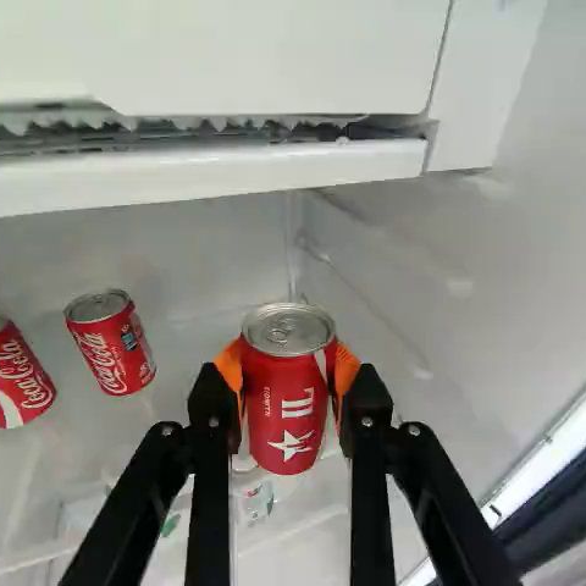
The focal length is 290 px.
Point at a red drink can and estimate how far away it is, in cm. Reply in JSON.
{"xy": [289, 336], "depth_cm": 17.1}
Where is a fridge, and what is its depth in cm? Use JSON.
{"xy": [314, 158], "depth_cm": 12.1}
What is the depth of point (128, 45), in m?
0.081
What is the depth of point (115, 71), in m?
0.083
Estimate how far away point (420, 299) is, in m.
0.229
